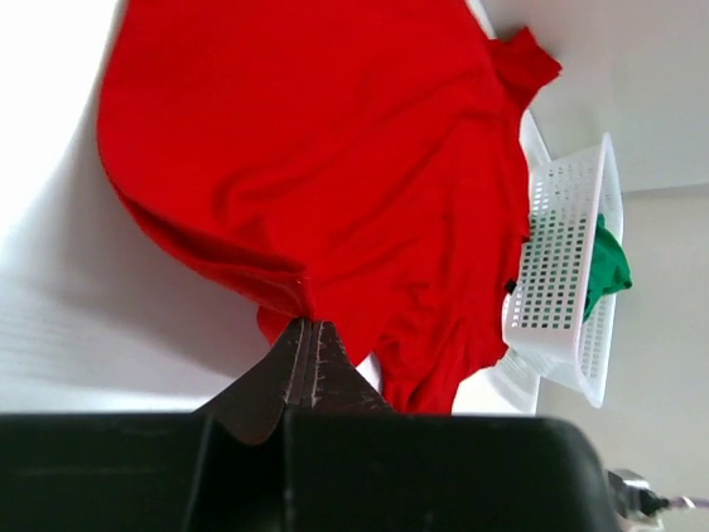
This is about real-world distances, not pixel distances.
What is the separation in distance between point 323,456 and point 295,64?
297mm

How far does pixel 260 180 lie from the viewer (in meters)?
0.272

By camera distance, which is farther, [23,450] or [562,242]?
[562,242]

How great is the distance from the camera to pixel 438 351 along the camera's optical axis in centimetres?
44.5

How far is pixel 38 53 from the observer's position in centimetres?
19.2

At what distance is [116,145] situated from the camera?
0.707ft

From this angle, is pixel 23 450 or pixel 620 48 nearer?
pixel 23 450

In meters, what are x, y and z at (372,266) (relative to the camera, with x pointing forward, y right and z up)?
(0.365, 0.013, -0.001)

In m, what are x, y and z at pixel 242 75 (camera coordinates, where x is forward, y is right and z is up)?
(0.263, -0.060, 0.102)

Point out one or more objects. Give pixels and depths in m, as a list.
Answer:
- red t-shirt [316,134]: 0.310 m
- green t-shirt [608,266]: 0.801 m
- white basket [555,271]: 0.652 m

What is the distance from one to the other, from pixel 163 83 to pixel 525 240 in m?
0.574

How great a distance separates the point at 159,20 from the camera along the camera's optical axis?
228 mm

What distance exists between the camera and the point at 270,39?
27.9 centimetres

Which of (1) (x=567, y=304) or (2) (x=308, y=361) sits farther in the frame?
(1) (x=567, y=304)

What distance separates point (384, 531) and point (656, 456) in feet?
3.122

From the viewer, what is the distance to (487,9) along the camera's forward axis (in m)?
0.581

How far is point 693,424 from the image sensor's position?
788 millimetres

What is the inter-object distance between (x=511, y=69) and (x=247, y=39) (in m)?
0.454
